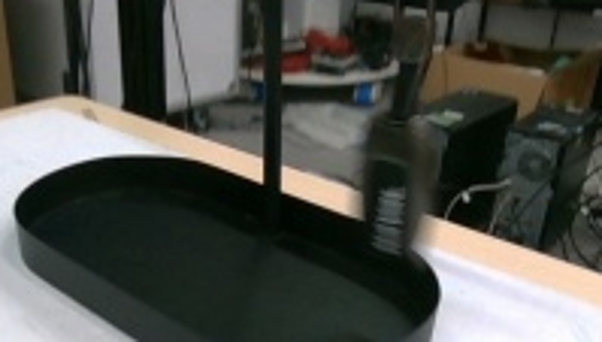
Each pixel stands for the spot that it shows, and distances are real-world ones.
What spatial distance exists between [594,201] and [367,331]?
6.314 ft

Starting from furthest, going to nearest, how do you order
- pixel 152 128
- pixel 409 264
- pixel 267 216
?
pixel 152 128, pixel 267 216, pixel 409 264

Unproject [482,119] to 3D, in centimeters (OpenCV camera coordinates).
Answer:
(47.4, -13.2, 181.8)

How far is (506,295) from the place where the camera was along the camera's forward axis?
0.413 metres

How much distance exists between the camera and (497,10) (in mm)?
3407

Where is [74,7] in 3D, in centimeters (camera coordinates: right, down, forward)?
(-69.8, -50.1, 199.9)

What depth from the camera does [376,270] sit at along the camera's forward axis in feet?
1.347

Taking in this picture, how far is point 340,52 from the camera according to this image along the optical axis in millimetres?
3303

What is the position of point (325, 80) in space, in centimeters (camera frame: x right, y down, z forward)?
(10.4, -41.8, 314.9)

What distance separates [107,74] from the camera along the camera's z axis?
202.2 centimetres

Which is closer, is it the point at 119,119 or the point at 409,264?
the point at 409,264

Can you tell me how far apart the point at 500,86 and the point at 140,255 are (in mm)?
2329

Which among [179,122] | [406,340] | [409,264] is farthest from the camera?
[179,122]

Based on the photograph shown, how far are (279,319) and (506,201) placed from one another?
61.87 inches

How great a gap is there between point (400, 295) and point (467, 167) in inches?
57.79

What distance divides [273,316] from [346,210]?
6.91 inches

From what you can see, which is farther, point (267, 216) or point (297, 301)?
point (267, 216)

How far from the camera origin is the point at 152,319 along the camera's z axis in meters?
0.323

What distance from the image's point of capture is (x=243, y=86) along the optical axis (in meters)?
2.951

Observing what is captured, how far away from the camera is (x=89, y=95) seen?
2.005 m

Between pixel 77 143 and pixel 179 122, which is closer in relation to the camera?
pixel 77 143

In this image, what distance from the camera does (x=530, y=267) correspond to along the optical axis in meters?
0.480

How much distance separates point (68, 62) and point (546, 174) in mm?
1417
